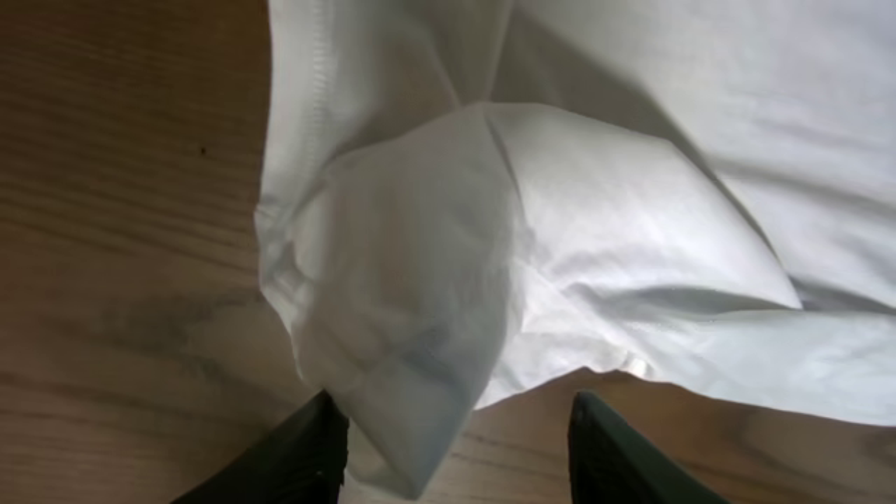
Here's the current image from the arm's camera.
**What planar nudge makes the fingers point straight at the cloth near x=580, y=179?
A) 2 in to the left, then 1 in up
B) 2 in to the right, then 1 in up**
B)

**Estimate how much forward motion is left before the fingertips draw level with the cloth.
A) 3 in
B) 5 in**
B)

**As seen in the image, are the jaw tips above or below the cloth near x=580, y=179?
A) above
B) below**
B)

